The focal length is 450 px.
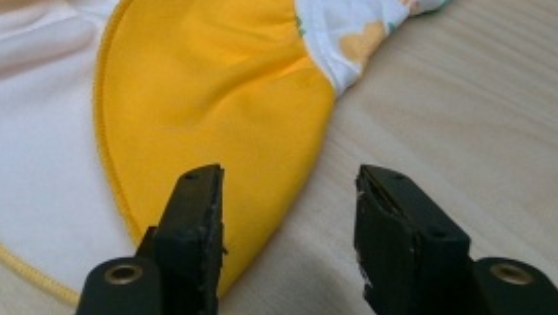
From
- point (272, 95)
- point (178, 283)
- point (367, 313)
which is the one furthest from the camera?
point (272, 95)

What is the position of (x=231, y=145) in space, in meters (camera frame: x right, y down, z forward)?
(-0.015, -0.004, 0.139)

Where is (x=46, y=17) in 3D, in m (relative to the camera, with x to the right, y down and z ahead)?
(-0.091, -0.055, 0.170)

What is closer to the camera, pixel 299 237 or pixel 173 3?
pixel 299 237

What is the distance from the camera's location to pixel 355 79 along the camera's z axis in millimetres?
160

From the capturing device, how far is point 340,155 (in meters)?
0.146

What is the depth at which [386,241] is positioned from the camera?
0.081m

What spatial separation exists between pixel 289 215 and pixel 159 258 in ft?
0.223

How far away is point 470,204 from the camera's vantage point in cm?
13.9

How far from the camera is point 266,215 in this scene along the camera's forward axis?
12.7 cm

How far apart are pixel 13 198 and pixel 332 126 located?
10.3 cm

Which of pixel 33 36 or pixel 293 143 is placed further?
pixel 33 36

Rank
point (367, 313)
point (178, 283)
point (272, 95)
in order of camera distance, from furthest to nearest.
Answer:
1. point (272, 95)
2. point (367, 313)
3. point (178, 283)

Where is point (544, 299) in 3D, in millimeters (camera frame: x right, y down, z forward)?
(36, 19, 62)

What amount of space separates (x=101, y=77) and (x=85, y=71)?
0.015 metres

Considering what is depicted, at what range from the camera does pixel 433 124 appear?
6.08 inches

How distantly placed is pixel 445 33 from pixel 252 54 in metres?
0.077

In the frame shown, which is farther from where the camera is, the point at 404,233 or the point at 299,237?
the point at 299,237

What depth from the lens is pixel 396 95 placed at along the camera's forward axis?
161 mm

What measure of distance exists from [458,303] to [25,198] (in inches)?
4.76

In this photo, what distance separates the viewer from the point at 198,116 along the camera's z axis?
0.144m

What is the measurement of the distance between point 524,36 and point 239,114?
0.383 ft

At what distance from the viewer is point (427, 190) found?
0.461 ft
